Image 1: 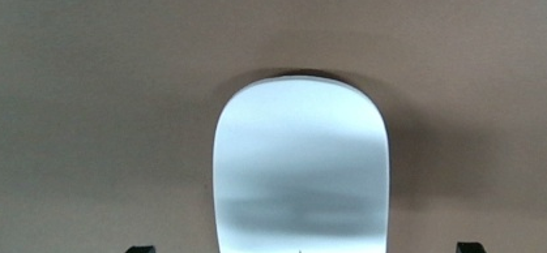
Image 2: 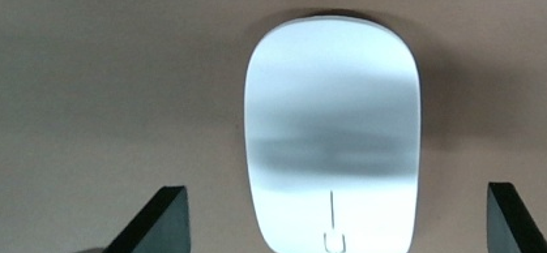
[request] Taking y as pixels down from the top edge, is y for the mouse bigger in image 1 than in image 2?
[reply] yes
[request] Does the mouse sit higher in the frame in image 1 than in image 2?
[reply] no
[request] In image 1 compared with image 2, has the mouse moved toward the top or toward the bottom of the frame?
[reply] toward the bottom
